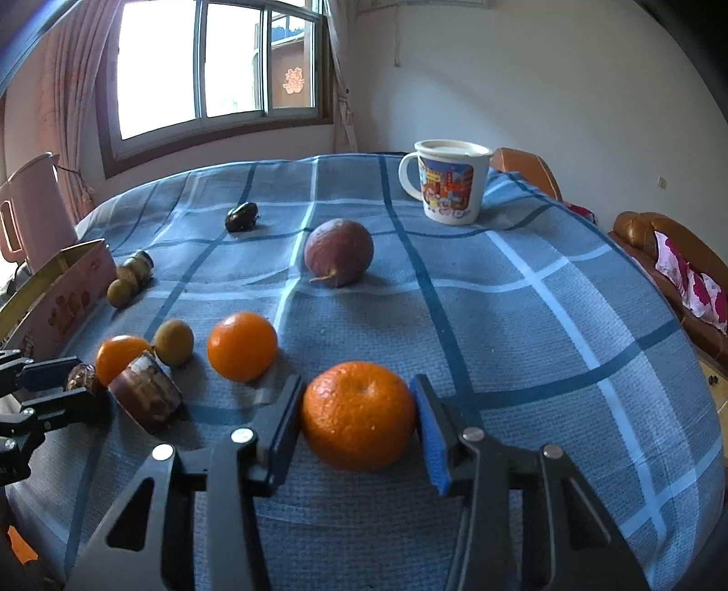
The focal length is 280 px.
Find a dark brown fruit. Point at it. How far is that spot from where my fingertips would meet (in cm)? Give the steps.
Where the fingertips would meet: at (357, 388), depth ≈ 12.9 cm
Dark brown fruit: at (340, 249), depth ≈ 18.3 cm
Ahead = object depth − fingertip depth = 18.3 − 12.9 = 5.4 cm
Right of the fingertips ≈ -1.1 cm
Down from the fingertips ≈ -7.8 cm
Distance = √(ahead² + right² + down²) = √(5.4² + (-1.1)² + (-7.8)²) = 9.6 cm
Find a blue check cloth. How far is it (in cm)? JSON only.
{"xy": [529, 321], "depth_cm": 17.4}
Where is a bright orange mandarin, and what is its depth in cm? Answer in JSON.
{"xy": [357, 411], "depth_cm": 9.1}
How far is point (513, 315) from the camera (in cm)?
18.1
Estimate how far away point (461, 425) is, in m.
0.080
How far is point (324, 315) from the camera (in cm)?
18.2
